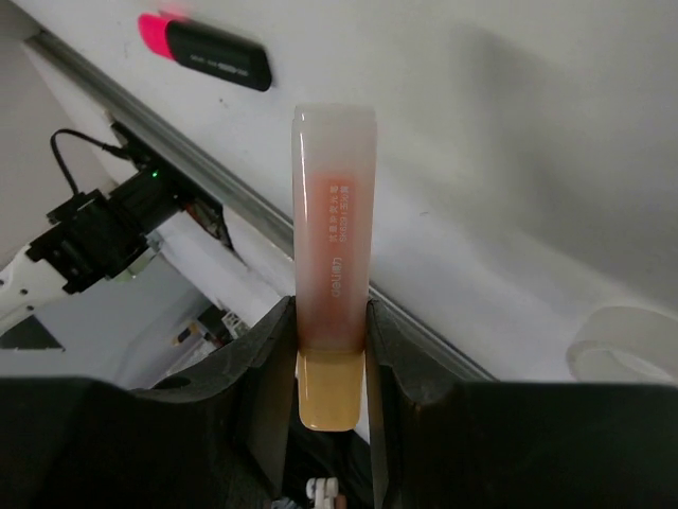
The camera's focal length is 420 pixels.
The z-distance from the camera to the orange marker @ (334,223) is five inches.
The z-distance from the camera to the surface at (117,326) is ninety-nine inches.
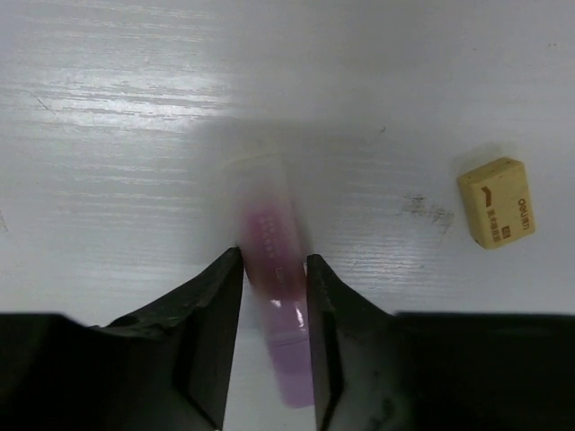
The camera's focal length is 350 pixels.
The z-distance from the camera to the tan eraser @ (496,202) is five inches.
The z-distance from the camera to the pale pink marker @ (273,296) is six inches.
